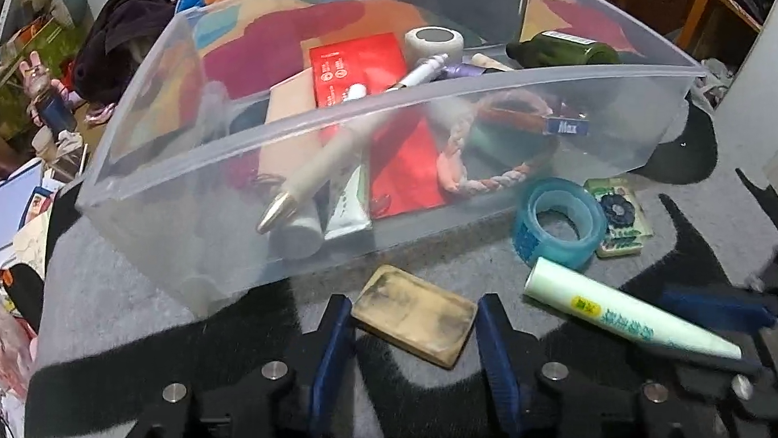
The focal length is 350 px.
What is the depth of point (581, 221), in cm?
13.6
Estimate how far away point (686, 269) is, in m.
0.134
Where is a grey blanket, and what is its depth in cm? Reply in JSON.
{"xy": [132, 305], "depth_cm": 11.8}
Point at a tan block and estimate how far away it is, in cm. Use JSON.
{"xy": [416, 327], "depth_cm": 11.3}
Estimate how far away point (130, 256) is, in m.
0.083
